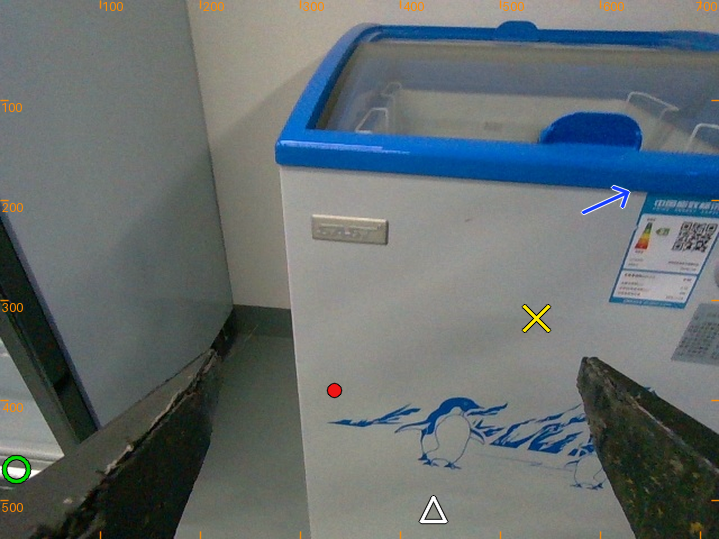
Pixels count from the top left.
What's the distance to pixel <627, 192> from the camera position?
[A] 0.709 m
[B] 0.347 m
[B]
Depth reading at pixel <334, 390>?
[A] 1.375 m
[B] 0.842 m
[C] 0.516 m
[C]
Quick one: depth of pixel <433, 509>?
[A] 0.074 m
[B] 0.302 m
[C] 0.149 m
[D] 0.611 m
[D]
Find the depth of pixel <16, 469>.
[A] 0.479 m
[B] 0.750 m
[B]
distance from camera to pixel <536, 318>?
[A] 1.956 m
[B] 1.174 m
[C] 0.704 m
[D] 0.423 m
[D]
